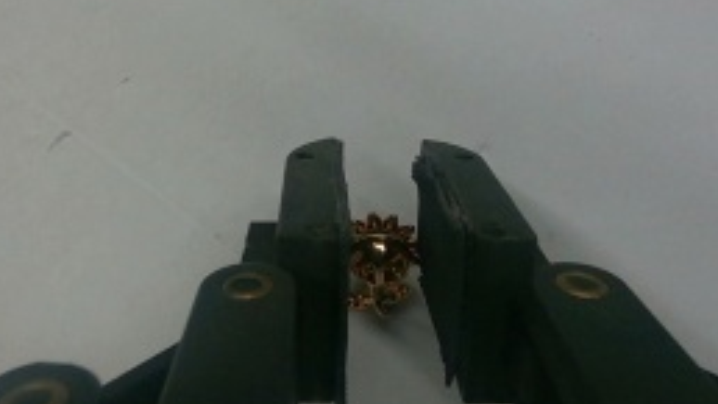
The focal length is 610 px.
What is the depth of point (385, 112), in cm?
13.1
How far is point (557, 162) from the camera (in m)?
0.125
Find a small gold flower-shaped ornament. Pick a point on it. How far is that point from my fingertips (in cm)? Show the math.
Where the fingertips would meet: at (375, 190), depth ~ 11.2 cm
Small gold flower-shaped ornament: at (379, 257), depth ~ 9.6 cm
Forward = object depth - fingertip depth = 9.6 - 11.2 = -1.6 cm
Right of the fingertips ~ 0.0 cm
Down from the fingertips ~ 1.0 cm
Straight-line distance = sqrt(forward**2 + right**2 + down**2) = sqrt((-1.6)**2 + 0.0**2 + 1.0**2) = 1.9 cm
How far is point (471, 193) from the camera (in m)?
0.084
